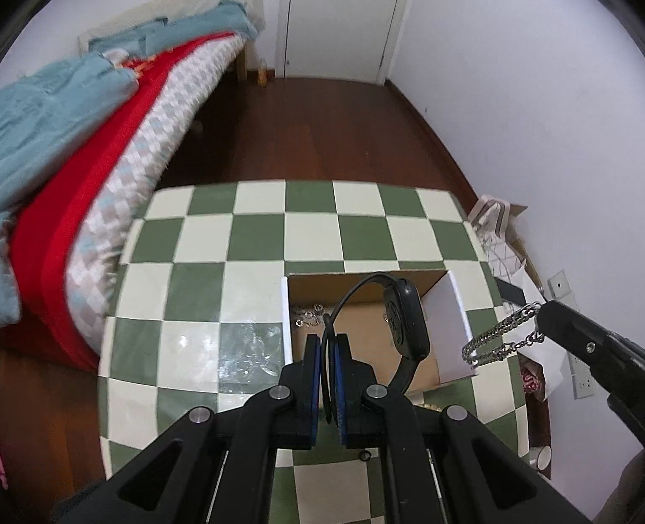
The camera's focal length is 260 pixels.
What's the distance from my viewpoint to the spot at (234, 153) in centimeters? Estimated at 110.4cm.
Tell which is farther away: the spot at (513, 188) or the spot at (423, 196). That would be the spot at (513, 188).
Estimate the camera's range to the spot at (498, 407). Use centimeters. 24.4cm, roughly.
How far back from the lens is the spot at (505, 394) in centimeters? 25.4cm.
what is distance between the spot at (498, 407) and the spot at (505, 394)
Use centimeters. Straight line: 2.3cm.
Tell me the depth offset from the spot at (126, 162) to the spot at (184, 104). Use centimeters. That's about 18.3cm.
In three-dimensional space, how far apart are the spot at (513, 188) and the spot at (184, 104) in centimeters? Roughly 119.3cm.
